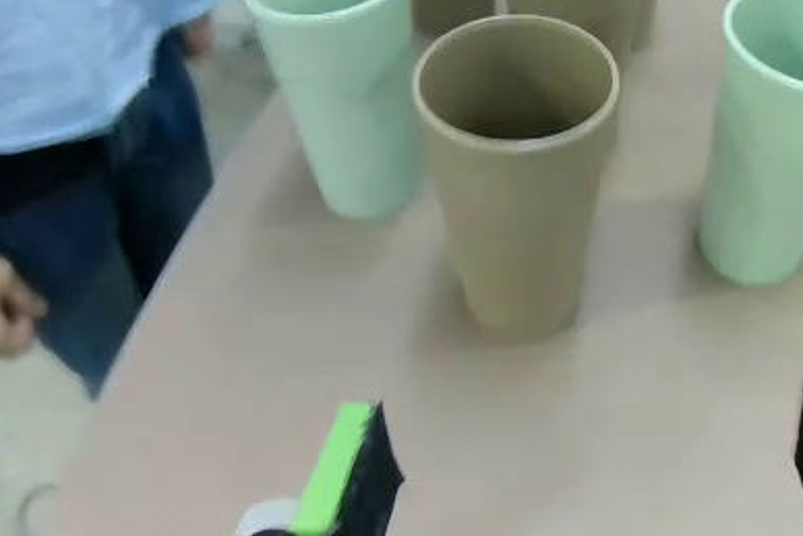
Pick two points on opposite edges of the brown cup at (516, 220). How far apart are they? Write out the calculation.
Real size ≈ 18.1 cm
Edge pixels: (516, 17), (516, 334)
Size in pixels = 334 - 17 = 317 px
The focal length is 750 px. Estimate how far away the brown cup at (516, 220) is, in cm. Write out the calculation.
Depth = focal length * real size / size in pixels = 750 * 18.1 / 317 = 42.8 cm
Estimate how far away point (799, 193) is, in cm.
41.3
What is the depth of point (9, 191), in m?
0.544
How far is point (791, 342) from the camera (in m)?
0.449
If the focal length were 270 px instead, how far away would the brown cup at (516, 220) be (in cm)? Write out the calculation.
Depth = focal length * real size / size in pixels = 270 * 18.1 / 317 = 15.4 cm
